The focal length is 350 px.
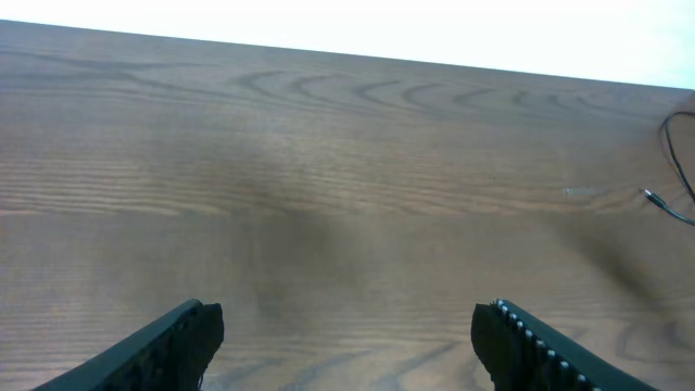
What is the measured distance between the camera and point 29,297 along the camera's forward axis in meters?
0.376

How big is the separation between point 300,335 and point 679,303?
574 millimetres

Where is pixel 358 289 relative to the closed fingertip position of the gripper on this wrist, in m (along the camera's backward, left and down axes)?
(-0.357, -0.013, 0.085)

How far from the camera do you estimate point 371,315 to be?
43.8cm

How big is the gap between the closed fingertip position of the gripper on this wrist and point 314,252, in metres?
0.374

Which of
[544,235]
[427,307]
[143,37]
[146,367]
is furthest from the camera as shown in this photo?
[143,37]

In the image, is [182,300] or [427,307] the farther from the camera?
[427,307]

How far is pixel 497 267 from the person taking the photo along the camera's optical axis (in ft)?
1.663

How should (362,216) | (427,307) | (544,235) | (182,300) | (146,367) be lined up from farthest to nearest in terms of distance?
(544,235) > (362,216) > (427,307) > (182,300) > (146,367)

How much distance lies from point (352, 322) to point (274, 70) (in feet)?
1.455

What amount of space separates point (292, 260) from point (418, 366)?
0.200m

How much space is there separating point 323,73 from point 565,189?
474 mm

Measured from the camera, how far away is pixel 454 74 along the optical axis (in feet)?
2.344

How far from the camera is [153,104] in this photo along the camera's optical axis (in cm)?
53.5

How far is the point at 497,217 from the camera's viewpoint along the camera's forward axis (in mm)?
550

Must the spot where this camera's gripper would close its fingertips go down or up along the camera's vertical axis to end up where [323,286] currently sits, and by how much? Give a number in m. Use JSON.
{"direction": "down", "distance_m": 0.079}

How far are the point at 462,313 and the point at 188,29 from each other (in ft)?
2.079

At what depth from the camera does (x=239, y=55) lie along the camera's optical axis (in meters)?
0.622

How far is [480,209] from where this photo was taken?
0.553 meters

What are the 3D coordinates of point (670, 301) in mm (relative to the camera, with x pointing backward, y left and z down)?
(-533, -489, 160)

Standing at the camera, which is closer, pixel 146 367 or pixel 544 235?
pixel 146 367

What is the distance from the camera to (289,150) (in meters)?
0.540

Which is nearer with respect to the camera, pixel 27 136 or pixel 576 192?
pixel 27 136

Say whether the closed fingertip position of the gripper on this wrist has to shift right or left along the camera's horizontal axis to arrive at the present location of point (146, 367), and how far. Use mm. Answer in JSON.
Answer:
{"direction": "left", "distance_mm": 38}

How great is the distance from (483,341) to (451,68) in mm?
711

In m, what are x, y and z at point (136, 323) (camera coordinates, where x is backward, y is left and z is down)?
(-0.383, 0.234, 0.139)

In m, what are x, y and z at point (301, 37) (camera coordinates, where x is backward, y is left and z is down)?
(-0.644, 0.089, -0.291)
